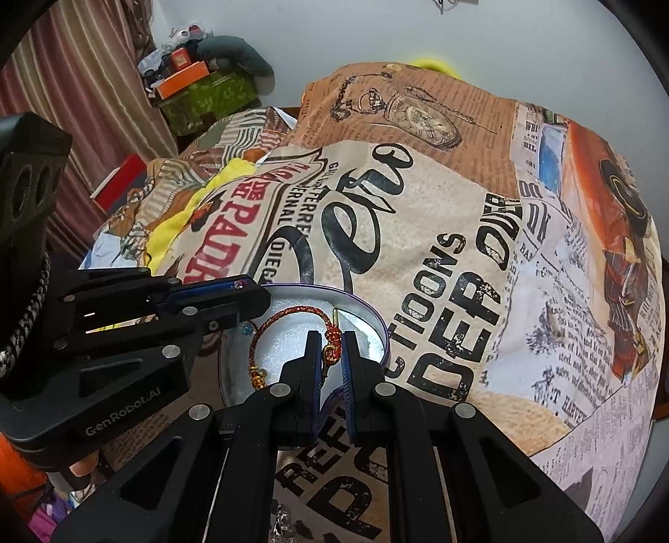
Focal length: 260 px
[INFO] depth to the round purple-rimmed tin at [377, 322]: 5.7 inches
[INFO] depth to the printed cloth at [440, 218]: 8.0 inches
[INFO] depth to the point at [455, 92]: 15.0 inches
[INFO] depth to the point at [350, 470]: 4.3 inches
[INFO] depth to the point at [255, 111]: 29.6 inches
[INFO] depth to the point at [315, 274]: 7.6 inches
